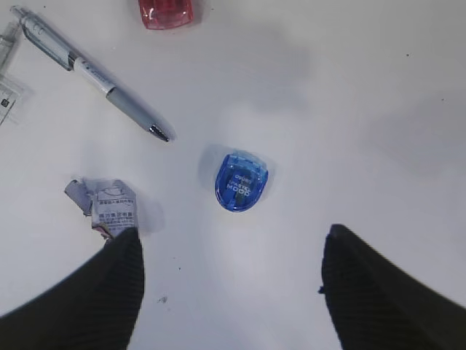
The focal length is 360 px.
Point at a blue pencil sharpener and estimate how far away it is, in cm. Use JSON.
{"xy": [242, 183], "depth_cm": 26.7}
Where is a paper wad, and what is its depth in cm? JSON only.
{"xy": [110, 208], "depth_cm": 26.4}
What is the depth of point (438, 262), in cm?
28.9
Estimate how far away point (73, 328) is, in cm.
7.0
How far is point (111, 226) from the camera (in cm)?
25.7
